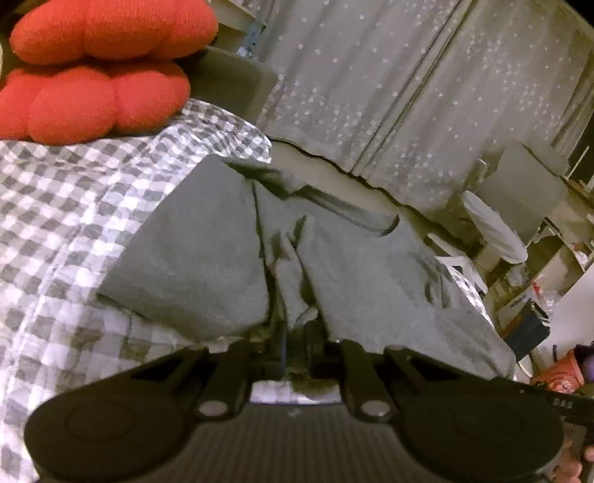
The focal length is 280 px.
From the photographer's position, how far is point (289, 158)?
158.8 cm

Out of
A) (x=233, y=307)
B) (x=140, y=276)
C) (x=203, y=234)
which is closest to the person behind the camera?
(x=140, y=276)

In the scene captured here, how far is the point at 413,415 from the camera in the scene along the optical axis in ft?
0.178

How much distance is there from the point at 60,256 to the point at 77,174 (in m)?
0.112

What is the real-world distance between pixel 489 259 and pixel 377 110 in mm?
1455

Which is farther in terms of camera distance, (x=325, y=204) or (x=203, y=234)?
(x=325, y=204)

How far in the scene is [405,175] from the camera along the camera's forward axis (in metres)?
1.738

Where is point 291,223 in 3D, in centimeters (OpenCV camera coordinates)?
(-0.3, -4.3, 30.1)

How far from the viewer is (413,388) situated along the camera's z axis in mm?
66

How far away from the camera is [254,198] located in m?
0.289

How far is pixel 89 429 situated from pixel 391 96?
1874 millimetres

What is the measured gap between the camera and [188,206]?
0.728ft

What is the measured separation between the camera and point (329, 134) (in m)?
1.672

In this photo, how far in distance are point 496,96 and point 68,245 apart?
222.0cm

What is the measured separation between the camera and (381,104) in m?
1.482

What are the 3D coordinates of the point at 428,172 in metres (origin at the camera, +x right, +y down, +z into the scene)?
(0.939, -0.626, 1.698)

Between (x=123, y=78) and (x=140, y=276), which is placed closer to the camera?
(x=140, y=276)

